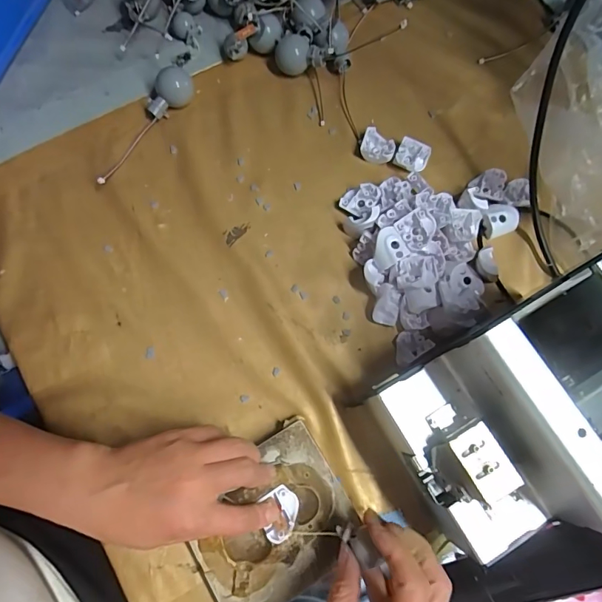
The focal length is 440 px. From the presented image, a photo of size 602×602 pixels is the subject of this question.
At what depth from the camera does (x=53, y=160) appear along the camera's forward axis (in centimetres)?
44.5

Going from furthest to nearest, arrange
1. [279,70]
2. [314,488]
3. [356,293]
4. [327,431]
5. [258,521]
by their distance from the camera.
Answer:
[279,70], [356,293], [327,431], [314,488], [258,521]

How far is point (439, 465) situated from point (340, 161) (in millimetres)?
303

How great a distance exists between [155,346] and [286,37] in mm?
343

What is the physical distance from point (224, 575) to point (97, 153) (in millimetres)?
403

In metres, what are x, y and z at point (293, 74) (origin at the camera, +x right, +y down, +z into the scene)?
(-0.008, -0.247, 0.477)

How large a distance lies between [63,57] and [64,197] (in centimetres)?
18.3

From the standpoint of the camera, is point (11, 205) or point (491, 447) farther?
point (11, 205)

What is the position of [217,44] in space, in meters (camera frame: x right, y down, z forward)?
(-0.095, -0.292, 0.498)

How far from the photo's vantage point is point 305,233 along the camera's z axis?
1.377 ft

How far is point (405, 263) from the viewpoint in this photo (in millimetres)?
387

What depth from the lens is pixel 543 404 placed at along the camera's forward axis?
0.785 feet

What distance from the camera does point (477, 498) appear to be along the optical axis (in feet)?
0.901

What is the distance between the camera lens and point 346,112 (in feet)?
1.529

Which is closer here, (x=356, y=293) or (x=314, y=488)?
(x=314, y=488)

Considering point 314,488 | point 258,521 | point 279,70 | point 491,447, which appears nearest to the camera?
point 491,447

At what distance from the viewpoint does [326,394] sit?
1.216 ft

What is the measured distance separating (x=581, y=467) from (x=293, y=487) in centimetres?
19.0

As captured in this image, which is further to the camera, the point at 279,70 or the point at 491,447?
the point at 279,70

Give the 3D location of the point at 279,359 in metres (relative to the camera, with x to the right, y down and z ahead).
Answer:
(-0.019, 0.050, 0.380)

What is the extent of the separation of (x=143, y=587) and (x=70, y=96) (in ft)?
1.546

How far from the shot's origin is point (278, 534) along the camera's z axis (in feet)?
1.040

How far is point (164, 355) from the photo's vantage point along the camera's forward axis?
15.02 inches
